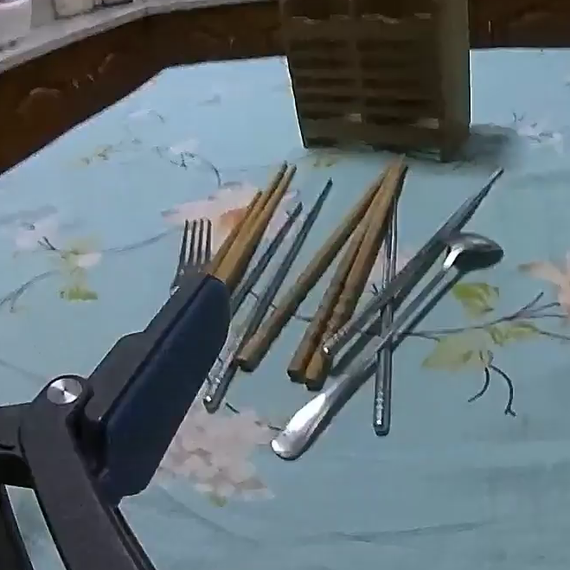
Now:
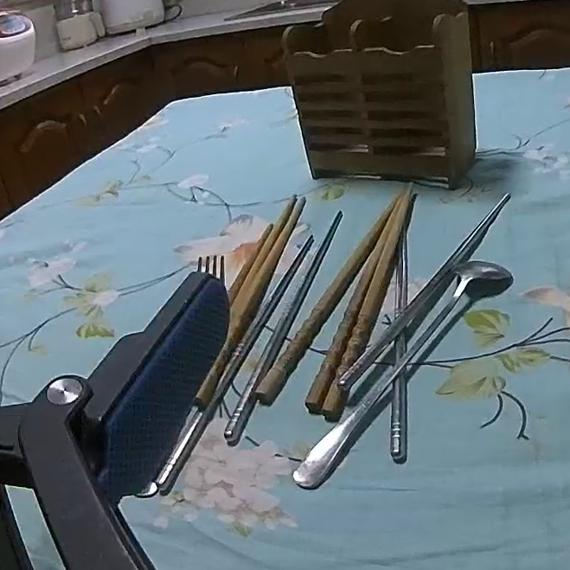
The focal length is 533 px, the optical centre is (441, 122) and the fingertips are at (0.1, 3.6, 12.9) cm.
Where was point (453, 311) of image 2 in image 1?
[442, 282]
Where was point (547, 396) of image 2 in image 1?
[535, 372]
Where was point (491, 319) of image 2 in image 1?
[481, 292]
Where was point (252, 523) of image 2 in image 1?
[228, 493]
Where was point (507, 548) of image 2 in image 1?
[491, 527]
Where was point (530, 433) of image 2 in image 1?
[517, 409]
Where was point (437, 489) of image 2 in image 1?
[420, 464]
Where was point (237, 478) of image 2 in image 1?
[215, 446]
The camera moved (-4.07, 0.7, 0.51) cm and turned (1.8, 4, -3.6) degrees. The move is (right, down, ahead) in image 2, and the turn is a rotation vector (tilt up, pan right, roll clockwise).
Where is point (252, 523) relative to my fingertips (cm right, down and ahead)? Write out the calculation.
Match in image 1: (228, 493)
Lens distortion: too large to triangulate
Estimated depth ≈ 14.6 cm
Right of the camera ≈ -7.0 cm
Down from the camera ≈ 14.9 cm
Offset = (right, down, depth) − fingertips = (-7.0, 14.9, 14.6) − (0.1, 3.6, 12.9) = (-7.1, 11.3, 1.7) cm
Between the fingers? no
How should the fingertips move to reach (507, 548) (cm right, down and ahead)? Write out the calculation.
Match in image 1: (491, 527)
Lens distortion: too large to triangulate
Estimated depth ≈ 13.5 cm
Right of the camera ≈ 2.2 cm
Down from the camera ≈ 14.3 cm
Offset = (right, down, depth) − fingertips = (2.2, 14.3, 13.5) − (0.1, 3.6, 12.9) = (2.1, 10.7, 0.6) cm
Between the fingers? no
